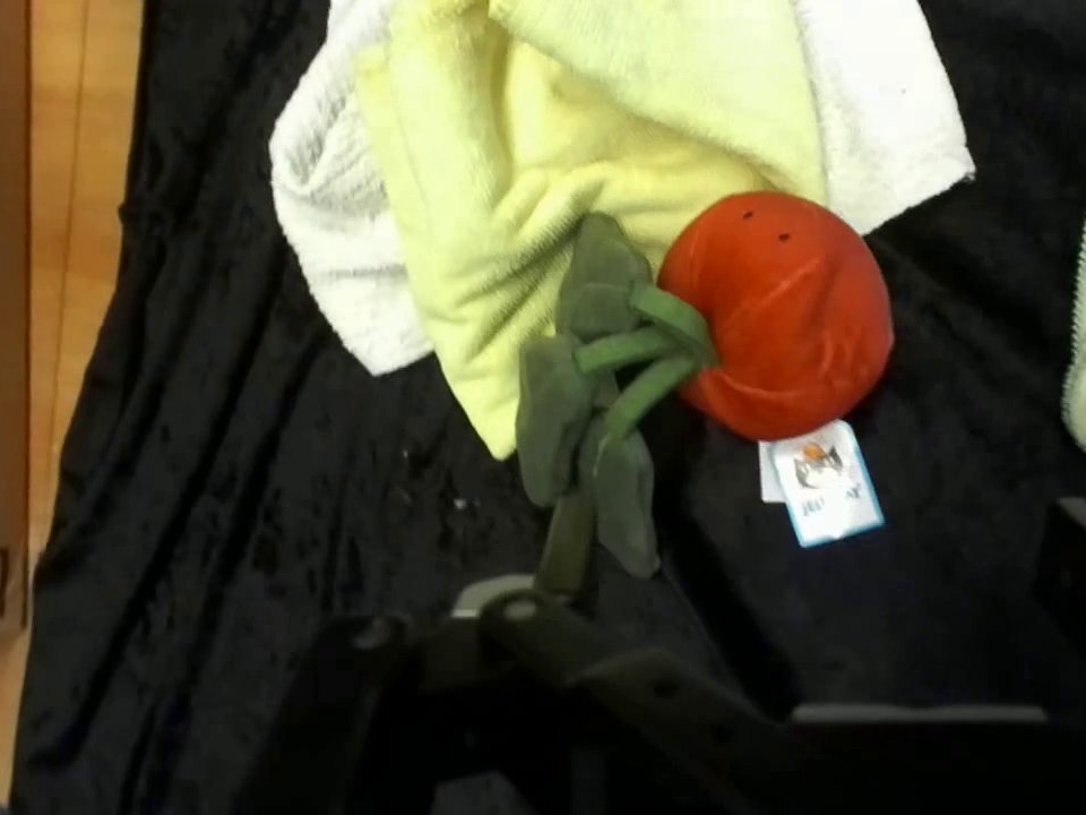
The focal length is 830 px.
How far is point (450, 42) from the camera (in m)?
0.25
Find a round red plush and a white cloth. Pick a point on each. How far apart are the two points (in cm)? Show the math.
Round red plush: pixel (779, 318), depth ≈ 24.7 cm
White cloth: pixel (887, 101), depth ≈ 29.3 cm
Difference in the image plane ≈ 9.3 cm
Depth difference = 29.3 - 24.7 = 4.6 cm
Distance = √(difference in the image plane² + depth difference²) = √(9.3² + 4.6²) = 10.4 cm
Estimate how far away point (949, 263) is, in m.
0.29
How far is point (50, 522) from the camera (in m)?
0.44
